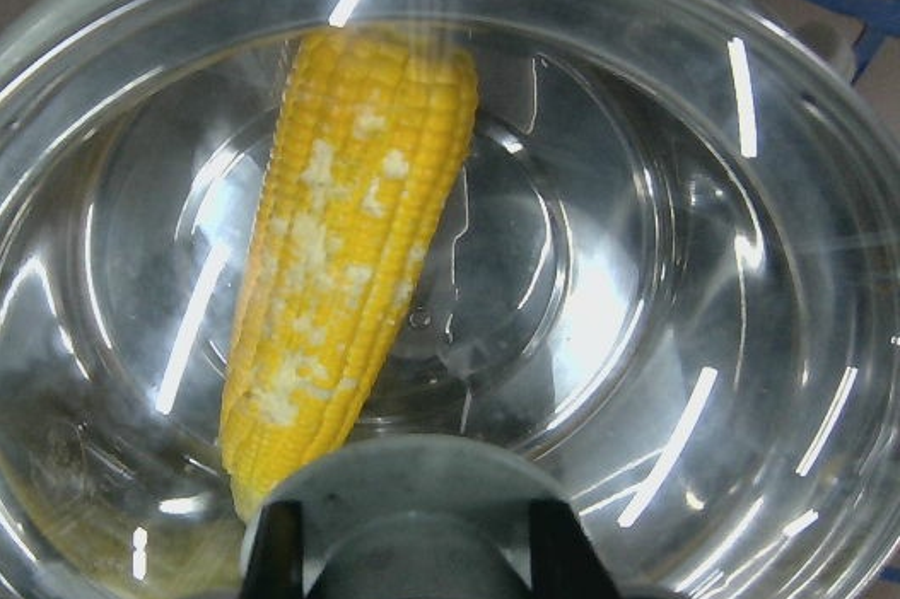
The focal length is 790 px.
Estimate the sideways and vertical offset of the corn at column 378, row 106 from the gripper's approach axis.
left by 0.7 centimeters / up by 9.2 centimeters
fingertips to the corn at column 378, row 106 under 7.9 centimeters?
no
